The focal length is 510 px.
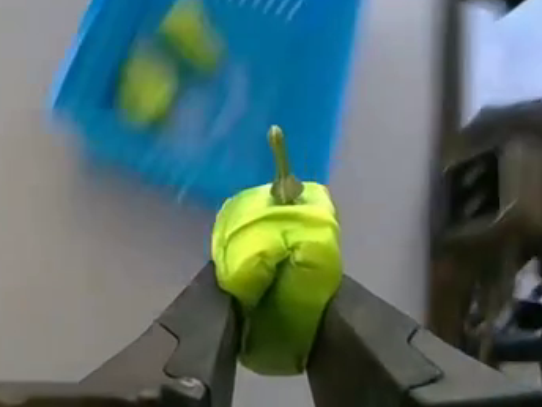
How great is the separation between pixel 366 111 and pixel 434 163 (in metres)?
0.051

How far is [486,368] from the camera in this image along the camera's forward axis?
0.215 feet

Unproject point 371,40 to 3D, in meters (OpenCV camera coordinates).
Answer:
(0.062, -0.104, 0.332)

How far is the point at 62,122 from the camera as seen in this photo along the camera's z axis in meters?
0.182

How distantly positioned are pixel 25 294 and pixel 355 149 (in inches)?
7.54

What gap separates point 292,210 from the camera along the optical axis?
8.8cm

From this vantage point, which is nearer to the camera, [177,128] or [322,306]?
[322,306]

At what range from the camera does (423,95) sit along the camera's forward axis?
334 millimetres

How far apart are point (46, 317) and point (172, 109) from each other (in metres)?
0.119

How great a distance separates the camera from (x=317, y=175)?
0.704 ft

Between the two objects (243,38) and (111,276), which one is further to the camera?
(243,38)

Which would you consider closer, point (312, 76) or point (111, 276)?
point (111, 276)

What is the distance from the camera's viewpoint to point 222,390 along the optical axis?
8.1 cm

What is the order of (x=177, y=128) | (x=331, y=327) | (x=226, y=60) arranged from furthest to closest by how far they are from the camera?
(x=226, y=60) > (x=177, y=128) > (x=331, y=327)

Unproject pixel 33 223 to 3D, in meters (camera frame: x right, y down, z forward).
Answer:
(-0.107, 0.009, 0.218)

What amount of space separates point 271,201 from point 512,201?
0.649ft

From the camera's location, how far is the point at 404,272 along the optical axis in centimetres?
28.8

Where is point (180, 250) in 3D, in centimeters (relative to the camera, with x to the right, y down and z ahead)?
(-4.4, 2.2, 24.1)

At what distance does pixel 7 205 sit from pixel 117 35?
9.4cm

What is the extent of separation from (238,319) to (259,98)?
0.209 m

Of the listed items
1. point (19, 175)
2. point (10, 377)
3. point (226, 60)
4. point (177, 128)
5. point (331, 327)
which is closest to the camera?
point (331, 327)

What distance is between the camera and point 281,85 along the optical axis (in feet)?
0.944

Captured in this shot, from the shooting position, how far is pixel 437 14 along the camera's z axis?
363 millimetres
